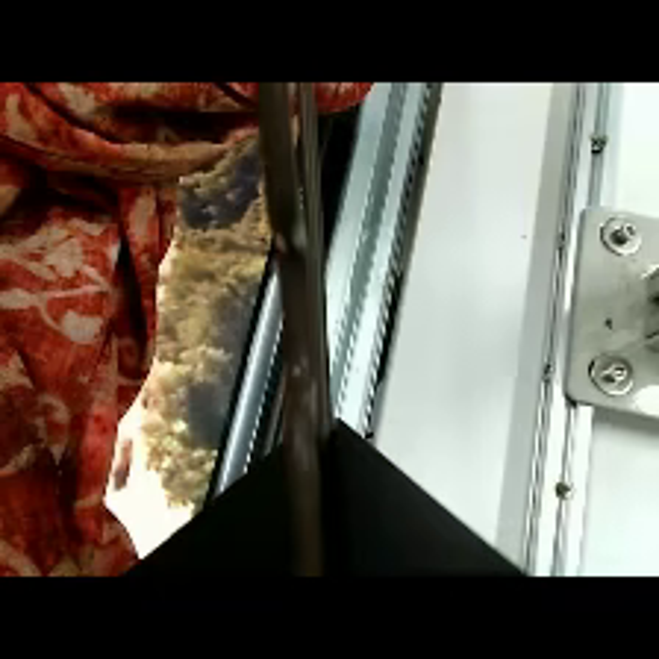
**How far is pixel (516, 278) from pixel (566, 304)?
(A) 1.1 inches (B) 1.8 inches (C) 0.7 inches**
(A) 1.1 inches

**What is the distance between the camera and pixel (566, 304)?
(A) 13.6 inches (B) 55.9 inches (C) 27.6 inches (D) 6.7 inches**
(A) 13.6 inches

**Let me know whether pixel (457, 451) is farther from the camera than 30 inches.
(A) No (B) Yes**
(A) No

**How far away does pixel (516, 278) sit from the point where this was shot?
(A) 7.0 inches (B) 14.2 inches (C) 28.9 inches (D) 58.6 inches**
(B) 14.2 inches

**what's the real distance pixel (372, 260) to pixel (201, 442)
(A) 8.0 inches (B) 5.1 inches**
(B) 5.1 inches

